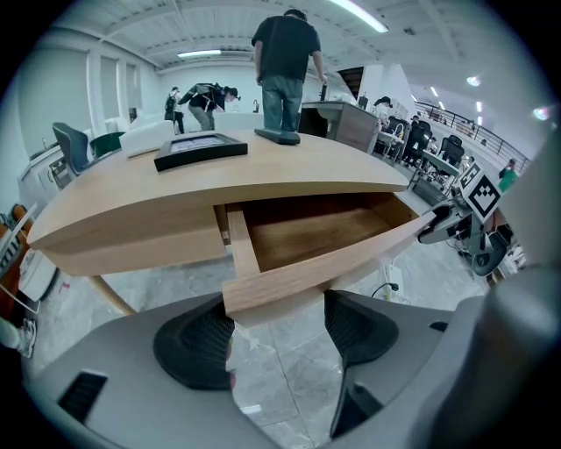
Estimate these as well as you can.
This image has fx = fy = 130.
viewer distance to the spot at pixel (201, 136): 21 cm
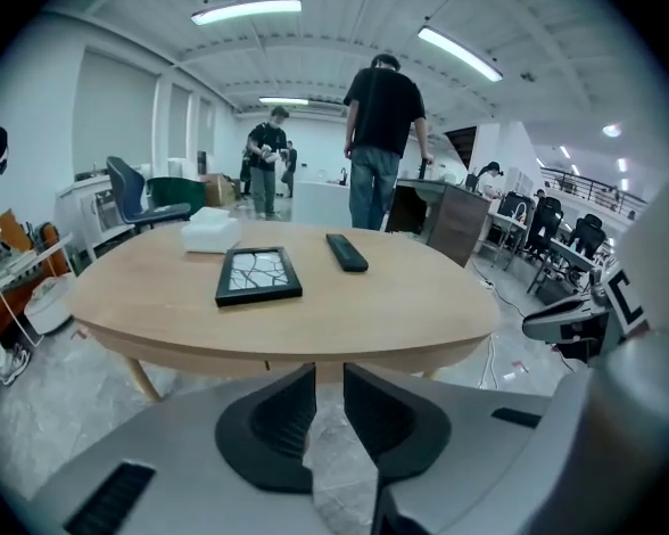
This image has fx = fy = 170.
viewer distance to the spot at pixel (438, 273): 37 cm
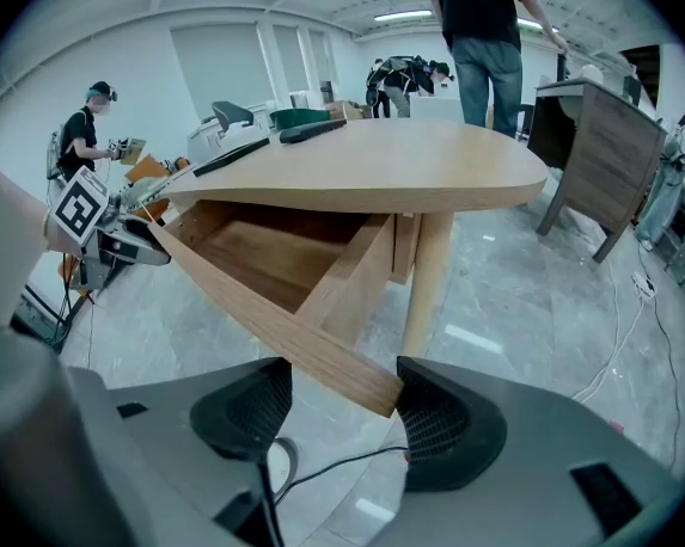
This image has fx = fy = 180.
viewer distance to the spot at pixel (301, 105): 293 cm
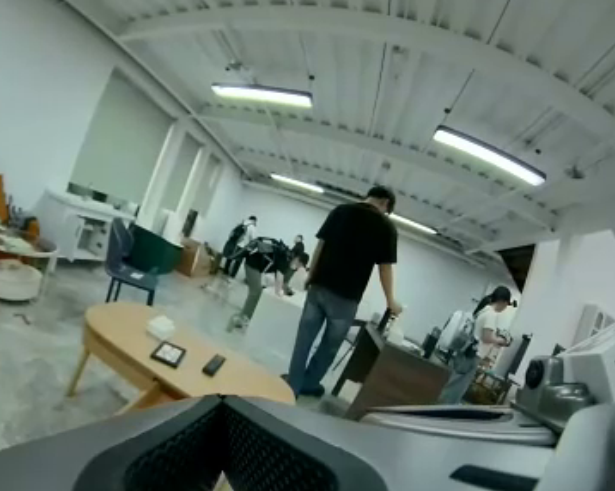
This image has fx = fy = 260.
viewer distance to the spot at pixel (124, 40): 201 cm
